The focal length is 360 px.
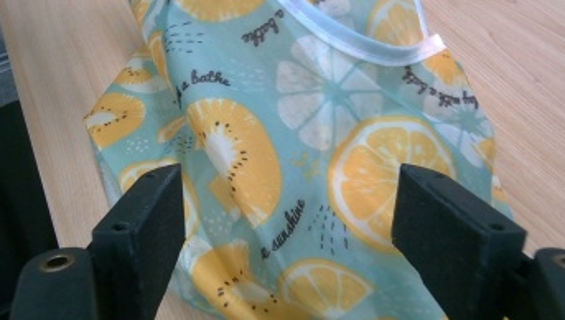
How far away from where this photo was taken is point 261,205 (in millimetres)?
145

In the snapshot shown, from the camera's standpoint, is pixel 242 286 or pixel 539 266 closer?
pixel 539 266

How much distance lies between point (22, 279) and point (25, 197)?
0.965 feet

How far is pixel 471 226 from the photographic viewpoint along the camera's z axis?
0.073 m

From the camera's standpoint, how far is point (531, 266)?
6.9 cm

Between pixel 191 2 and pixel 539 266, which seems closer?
pixel 539 266

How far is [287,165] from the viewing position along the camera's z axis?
0.479 feet

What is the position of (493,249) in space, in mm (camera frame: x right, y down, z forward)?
(40, 17, 70)

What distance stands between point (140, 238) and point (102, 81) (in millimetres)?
251

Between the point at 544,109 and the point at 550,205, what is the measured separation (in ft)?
0.257

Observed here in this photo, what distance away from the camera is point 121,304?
0.222 ft

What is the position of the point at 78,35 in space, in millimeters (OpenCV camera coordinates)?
(-181, -110, 306)

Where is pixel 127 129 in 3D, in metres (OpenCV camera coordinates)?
(-0.086, -0.017, 0.194)

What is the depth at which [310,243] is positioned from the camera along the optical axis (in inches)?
5.66

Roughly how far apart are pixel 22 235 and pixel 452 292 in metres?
0.320

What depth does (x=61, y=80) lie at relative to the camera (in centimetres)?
27.7

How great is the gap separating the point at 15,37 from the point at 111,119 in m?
0.199

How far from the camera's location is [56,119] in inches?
10.10

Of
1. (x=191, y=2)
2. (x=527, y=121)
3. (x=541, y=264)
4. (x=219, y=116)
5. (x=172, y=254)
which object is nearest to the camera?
(x=541, y=264)

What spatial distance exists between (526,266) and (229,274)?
0.111m

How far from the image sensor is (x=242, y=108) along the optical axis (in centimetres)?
14.3

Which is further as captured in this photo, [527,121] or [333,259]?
[527,121]

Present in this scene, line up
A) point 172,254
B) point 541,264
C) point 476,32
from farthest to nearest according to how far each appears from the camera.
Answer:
point 476,32 > point 172,254 > point 541,264
